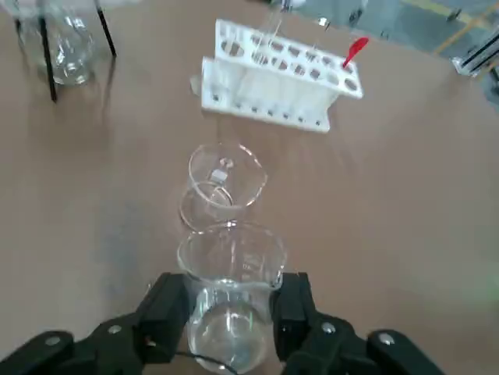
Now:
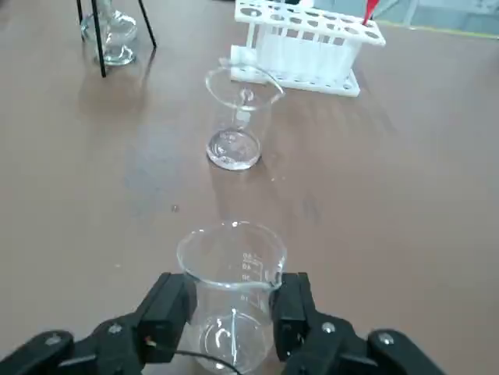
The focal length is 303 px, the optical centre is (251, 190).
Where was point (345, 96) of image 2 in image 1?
[316, 132]
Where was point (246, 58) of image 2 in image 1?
[220, 82]
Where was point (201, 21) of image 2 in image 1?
[167, 15]
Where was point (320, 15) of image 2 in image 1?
[302, 52]
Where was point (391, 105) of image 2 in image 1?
[355, 143]
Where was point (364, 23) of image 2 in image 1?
[344, 66]
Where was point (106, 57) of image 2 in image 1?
[56, 73]
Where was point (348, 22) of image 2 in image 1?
[330, 65]
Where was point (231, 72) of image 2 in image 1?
[203, 98]
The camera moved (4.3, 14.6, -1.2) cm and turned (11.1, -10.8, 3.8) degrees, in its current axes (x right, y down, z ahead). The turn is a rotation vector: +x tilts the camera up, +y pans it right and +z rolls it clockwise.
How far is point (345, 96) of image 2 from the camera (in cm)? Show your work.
Match in image 1: (316, 132)
Lens distortion: small
With the camera's turn undone = (316, 132) rotated by (-11.1, 10.8, -3.8) degrees = (375, 184)
Shift in y = 184 − 96 = 88 px
Pixels from centre = 184 − 190 = -6 px
Depth = (focal length × move down − pixels from centre × move ahead) ÷ shift = (303 × 14.6 − (-6) × (-1.2)) ÷ 88 = (4423.8 − 7.2) ÷ 88 = 4416.6 ÷ 88 = 50.2 cm
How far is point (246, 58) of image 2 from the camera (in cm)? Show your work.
Match in image 1: (220, 82)
Lens distortion: small
With the camera's turn undone = (220, 82) rotated by (-11.1, 10.8, -3.8) degrees = (273, 145)
Shift in y = 145 − 58 = 87 px
Pixels from centre = 145 − 190 = -45 px
Depth = (focal length × move down − pixels from centre × move ahead) ÷ shift = (303 × 14.6 − (-45) × (-1.2)) ÷ 87 = (4423.8 − 54) ÷ 87 = 4369.8 ÷ 87 = 50.2 cm
